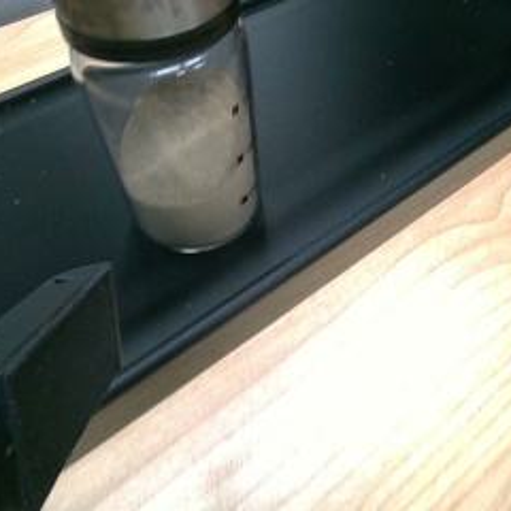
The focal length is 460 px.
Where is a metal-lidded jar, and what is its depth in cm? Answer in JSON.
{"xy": [160, 62], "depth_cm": 13.2}
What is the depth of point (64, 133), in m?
0.241
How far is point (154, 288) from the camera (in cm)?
18.3
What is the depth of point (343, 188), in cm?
20.9
